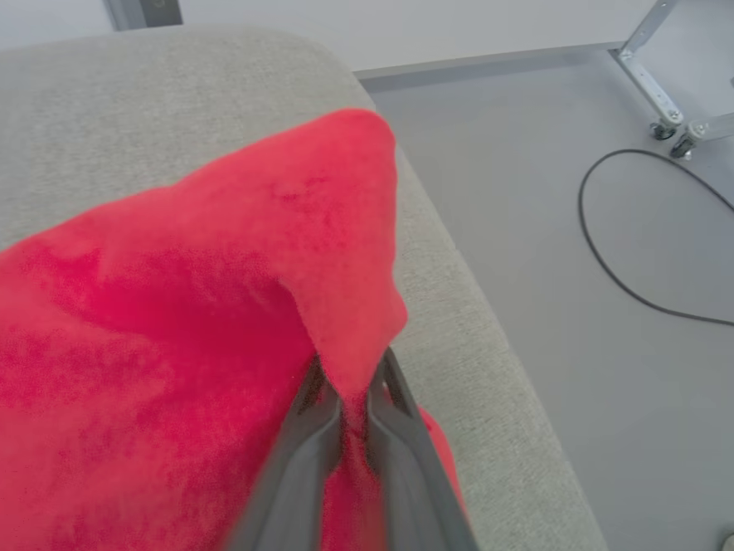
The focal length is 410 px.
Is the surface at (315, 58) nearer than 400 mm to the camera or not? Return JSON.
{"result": true}

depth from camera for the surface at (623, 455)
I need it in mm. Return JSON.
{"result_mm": 476}

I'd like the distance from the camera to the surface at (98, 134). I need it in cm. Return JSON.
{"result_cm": 24.1}

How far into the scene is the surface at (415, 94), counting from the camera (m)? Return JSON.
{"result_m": 0.692}

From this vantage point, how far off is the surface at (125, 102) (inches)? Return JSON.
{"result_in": 10.2}

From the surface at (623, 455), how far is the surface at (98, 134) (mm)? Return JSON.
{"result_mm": 596}

